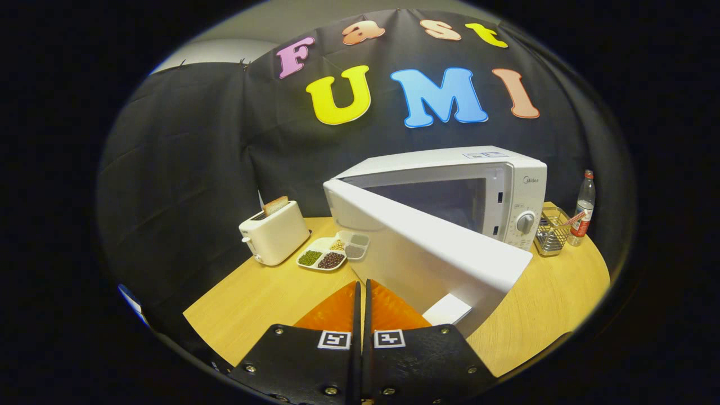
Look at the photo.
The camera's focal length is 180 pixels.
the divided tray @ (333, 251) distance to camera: 509 mm.
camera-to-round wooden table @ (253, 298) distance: 361 mm.
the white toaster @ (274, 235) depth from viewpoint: 490 mm.
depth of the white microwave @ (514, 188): 212 mm.
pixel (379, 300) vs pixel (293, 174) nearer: Pixel (379, 300).
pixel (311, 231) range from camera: 690 mm.
